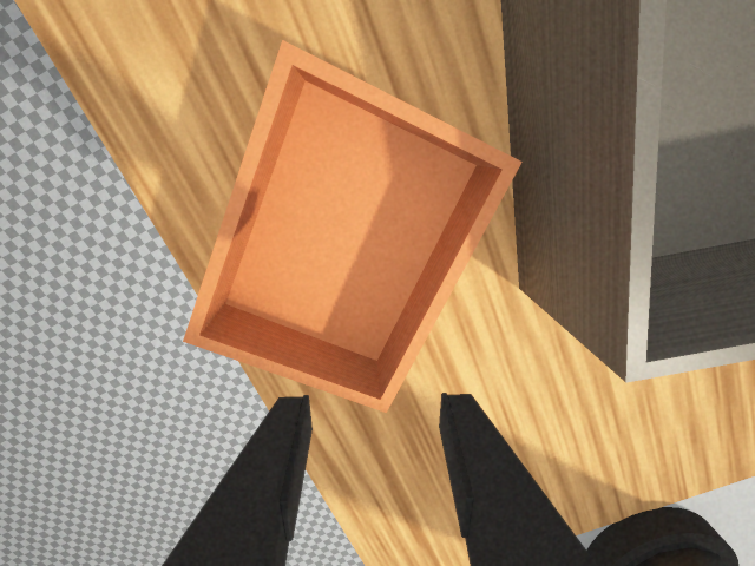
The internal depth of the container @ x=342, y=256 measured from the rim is 32 mm.
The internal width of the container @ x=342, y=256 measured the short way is 78 mm.
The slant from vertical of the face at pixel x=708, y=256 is 0 degrees.
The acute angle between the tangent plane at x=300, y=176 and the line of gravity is 90 degrees.
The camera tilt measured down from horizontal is 71 degrees.
